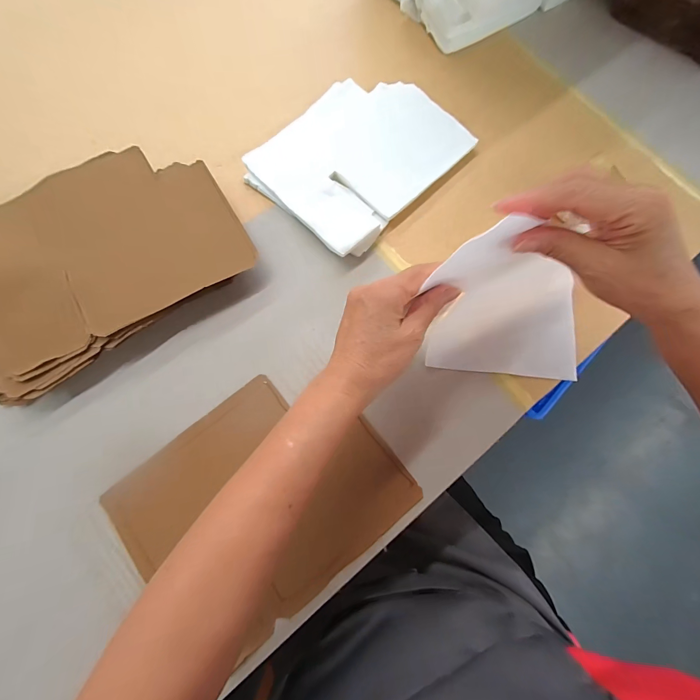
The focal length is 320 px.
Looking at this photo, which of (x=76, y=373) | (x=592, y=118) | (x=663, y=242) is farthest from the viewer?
(x=592, y=118)

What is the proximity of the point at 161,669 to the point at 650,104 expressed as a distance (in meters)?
0.80

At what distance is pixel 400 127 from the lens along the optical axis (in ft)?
1.33

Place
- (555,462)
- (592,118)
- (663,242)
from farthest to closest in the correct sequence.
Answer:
1. (555,462)
2. (592,118)
3. (663,242)

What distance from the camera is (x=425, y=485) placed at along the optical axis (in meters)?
0.32

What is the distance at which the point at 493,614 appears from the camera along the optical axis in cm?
29.7

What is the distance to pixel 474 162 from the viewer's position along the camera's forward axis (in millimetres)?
415

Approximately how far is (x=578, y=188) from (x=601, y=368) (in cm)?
115.1

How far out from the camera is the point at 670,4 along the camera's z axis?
0.43 metres

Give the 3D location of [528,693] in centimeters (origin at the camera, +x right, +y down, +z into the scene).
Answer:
(11.0, 21.2, 19.8)

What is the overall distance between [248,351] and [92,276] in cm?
17.1

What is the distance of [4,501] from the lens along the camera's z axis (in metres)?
0.32

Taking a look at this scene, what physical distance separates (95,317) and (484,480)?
1.18m

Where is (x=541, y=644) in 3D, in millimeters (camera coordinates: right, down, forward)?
(136, 209, 229)

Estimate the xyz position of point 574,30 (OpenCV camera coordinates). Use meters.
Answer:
(0.334, -0.475, 0.480)

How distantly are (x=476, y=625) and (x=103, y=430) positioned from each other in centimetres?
40.7

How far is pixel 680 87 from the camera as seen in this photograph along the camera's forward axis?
18.11 inches

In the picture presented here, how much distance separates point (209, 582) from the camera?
0.18 m

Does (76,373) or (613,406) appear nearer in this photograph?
(76,373)

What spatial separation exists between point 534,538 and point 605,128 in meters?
1.10

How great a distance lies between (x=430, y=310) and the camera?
0.26 meters

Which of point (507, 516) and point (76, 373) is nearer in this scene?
point (76, 373)
